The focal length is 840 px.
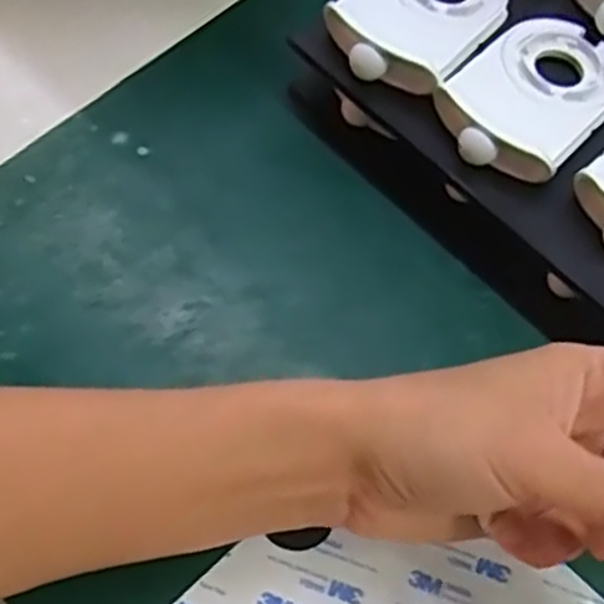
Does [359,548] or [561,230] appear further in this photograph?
[561,230]

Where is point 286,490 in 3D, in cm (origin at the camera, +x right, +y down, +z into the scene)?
(-0.5, 6.0, 26.2)

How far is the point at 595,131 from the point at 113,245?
0.21m

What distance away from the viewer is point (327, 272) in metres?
0.37

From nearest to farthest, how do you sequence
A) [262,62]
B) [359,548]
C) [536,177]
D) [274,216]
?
[359,548] < [536,177] < [274,216] < [262,62]

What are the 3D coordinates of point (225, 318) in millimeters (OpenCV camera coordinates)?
(-32, 8, 356)

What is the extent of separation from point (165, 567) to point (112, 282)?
0.410 feet

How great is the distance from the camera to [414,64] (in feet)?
1.17

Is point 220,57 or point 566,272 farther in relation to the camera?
point 220,57

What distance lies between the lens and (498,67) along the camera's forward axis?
1.221 ft

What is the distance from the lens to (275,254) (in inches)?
14.61

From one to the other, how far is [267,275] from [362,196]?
0.06 m

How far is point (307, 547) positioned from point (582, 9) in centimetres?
26.8

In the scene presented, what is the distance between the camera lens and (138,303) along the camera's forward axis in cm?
35.6

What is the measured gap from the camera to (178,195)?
385 millimetres

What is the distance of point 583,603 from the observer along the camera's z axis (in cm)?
30.2

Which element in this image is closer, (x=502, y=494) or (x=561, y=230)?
(x=502, y=494)

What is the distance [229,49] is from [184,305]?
14.5cm

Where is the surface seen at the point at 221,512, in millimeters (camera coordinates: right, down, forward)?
(-26, 69, 268)

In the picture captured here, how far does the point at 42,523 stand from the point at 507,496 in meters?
0.14

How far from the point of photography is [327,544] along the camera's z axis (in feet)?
1.01

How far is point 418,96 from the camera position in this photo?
370 millimetres

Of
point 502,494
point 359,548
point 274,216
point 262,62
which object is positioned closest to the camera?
point 502,494
